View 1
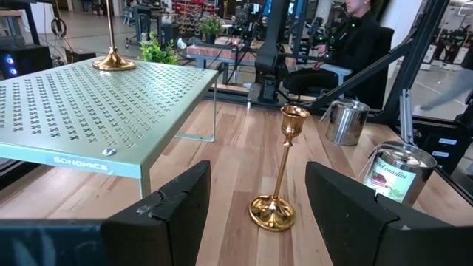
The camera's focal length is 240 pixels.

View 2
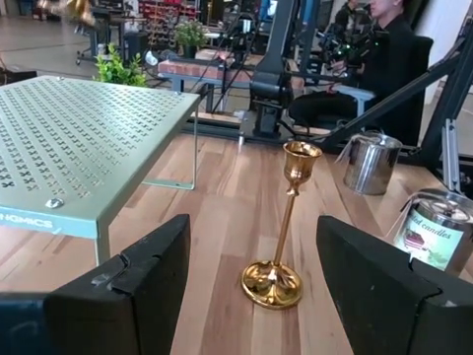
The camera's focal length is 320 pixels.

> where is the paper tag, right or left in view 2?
Right
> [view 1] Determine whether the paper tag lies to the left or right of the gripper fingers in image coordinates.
Right
